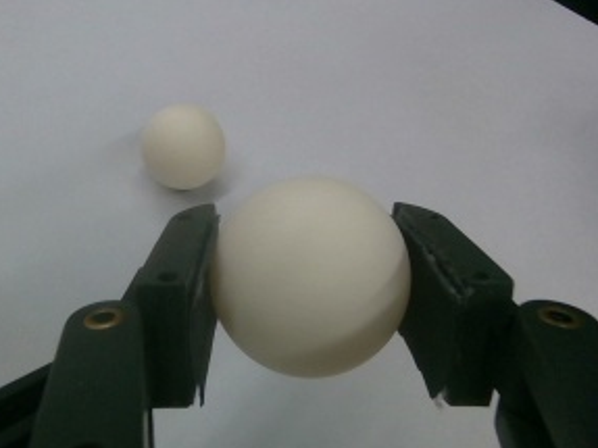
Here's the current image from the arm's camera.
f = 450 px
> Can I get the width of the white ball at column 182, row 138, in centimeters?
3.7 centimeters
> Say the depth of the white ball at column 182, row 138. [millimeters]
201 millimeters
